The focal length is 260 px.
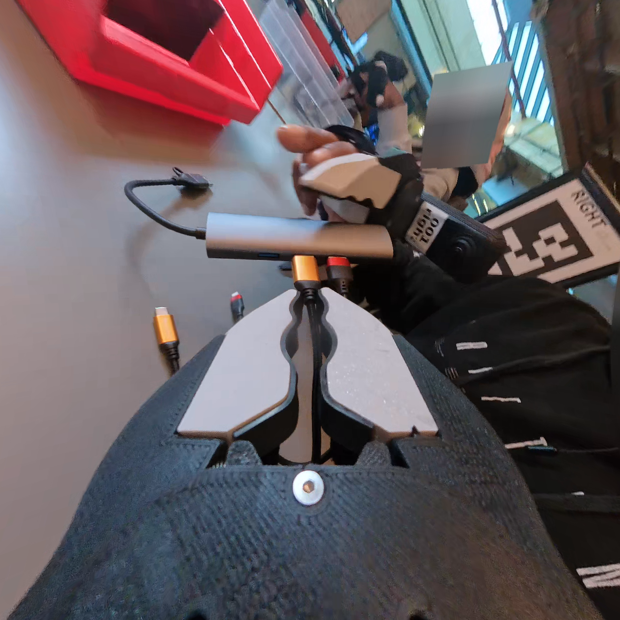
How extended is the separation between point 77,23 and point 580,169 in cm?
84.6

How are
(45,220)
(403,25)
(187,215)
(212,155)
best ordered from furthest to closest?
(403,25) > (212,155) > (187,215) > (45,220)

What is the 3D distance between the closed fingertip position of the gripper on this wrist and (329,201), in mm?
109

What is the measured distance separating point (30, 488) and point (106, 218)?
0.521ft

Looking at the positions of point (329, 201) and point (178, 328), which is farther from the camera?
point (329, 201)

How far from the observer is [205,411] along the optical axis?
0.068 m

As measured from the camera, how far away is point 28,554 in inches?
4.07

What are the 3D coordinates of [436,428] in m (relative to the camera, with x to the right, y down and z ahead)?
(0.031, 0.029, 0.065)

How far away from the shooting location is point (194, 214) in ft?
0.816

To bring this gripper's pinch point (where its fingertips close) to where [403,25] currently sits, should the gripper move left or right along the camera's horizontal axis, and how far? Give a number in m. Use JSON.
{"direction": "right", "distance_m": 1.608}

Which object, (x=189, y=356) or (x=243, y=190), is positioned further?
(x=243, y=190)

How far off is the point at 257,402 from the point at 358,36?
266.3cm

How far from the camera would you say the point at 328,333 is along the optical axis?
9.7 centimetres

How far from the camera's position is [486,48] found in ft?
14.553

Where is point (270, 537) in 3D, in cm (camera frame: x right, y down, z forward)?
(-0.7, 3.8, 4.4)

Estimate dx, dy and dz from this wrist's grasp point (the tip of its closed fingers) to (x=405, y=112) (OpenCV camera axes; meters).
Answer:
(0.198, -0.399, 0.393)

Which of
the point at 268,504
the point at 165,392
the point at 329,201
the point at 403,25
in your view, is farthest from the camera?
the point at 403,25

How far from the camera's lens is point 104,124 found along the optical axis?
212mm

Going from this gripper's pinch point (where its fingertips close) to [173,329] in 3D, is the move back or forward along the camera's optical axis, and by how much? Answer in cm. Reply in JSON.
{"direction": "forward", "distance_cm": 3.3}

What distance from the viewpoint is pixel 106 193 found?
0.190m

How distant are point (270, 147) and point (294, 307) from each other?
1.458ft

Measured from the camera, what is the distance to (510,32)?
4029 mm

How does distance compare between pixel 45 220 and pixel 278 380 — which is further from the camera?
pixel 45 220

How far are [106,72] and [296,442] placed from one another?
0.331 meters

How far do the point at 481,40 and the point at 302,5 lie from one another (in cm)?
455.4

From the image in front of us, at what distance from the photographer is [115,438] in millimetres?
138

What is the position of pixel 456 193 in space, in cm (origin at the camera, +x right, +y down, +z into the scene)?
(47.4, -37.6, 84.3)
